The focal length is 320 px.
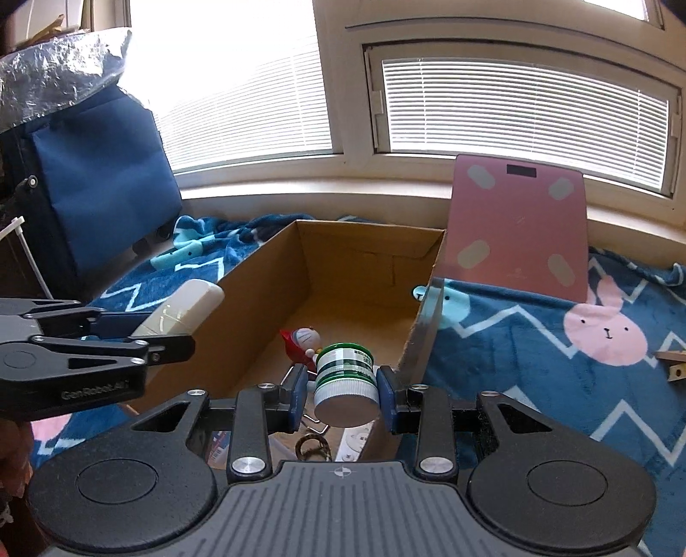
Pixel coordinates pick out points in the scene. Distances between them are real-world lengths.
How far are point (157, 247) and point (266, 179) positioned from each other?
376 millimetres

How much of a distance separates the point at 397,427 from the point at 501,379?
0.293m

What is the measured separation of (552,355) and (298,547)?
0.410 m

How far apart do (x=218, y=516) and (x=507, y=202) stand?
1.908ft

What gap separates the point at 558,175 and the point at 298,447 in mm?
601

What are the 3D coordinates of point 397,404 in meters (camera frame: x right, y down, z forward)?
(0.018, 0.034, 0.097)

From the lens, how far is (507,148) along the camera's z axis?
0.538m

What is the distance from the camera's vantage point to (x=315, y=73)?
603 mm

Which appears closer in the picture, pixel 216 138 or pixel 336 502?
pixel 336 502

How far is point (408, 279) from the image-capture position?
41.6 cm

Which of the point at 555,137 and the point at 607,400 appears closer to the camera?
the point at 607,400

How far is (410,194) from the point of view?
58.3 cm

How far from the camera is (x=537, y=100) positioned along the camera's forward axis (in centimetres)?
44.9

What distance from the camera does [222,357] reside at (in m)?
0.347

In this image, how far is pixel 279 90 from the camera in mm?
663

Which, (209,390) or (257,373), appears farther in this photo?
(257,373)

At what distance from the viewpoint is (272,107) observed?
69.6 cm

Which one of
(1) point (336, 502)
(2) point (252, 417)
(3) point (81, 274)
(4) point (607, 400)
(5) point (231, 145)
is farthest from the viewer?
(5) point (231, 145)

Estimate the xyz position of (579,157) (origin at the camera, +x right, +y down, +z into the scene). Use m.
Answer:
(0.480, -0.282, 0.469)

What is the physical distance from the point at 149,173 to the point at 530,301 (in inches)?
34.98

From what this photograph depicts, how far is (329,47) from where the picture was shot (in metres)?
0.537

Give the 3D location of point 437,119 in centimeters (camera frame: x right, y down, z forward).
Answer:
(19.7, -36.4, 56.7)

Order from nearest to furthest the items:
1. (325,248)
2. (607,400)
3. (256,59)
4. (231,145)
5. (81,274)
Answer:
1. (607,400)
2. (325,248)
3. (81,274)
4. (256,59)
5. (231,145)
